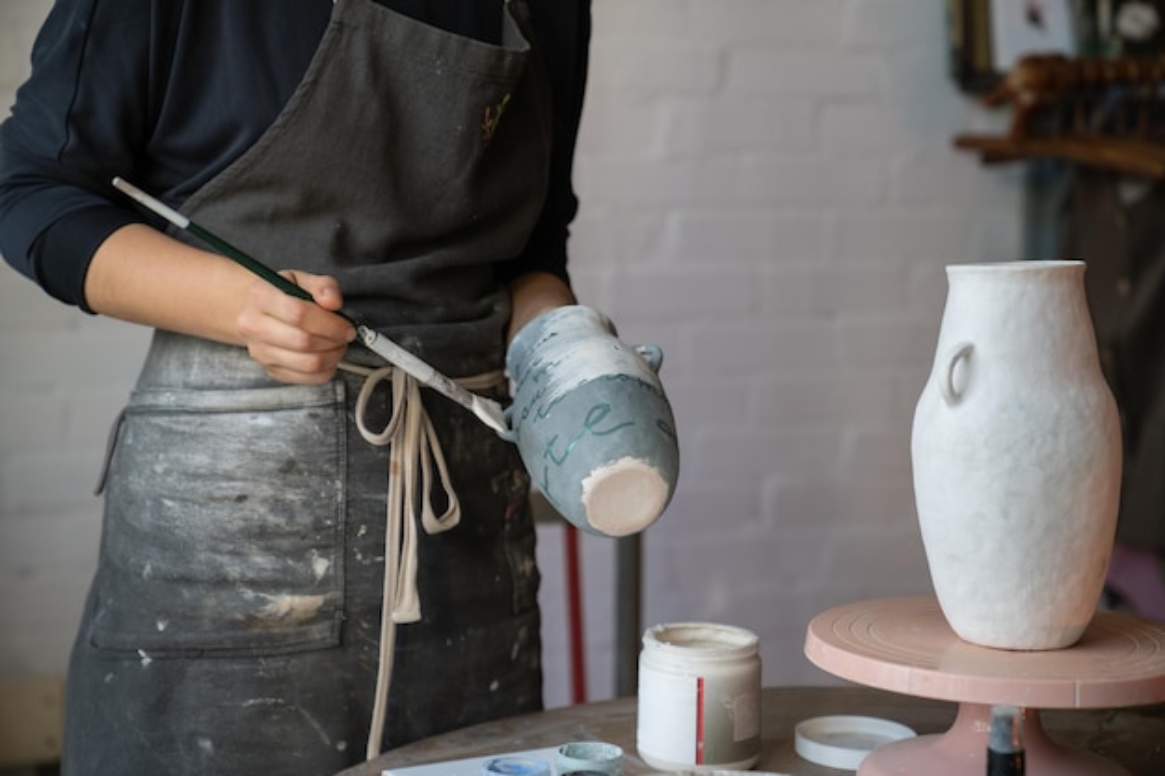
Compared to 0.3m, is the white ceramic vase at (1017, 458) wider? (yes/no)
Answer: No.
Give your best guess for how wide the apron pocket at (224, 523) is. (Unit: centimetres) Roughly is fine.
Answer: The physical width of the apron pocket at (224, 523) comes out to 18cm.
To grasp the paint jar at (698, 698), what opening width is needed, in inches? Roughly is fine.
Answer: The breadth of the paint jar at (698, 698) is about 3in.
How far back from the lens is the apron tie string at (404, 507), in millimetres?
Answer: The apron tie string at (404, 507) has a depth from the camera of 1755mm.
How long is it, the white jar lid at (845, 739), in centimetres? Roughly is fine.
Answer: Measured end to end, the white jar lid at (845, 739) is approximately 8cm.
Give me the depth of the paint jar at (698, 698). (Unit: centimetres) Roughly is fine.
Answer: The estimated depth of the paint jar at (698, 698) from the camera is 162cm.
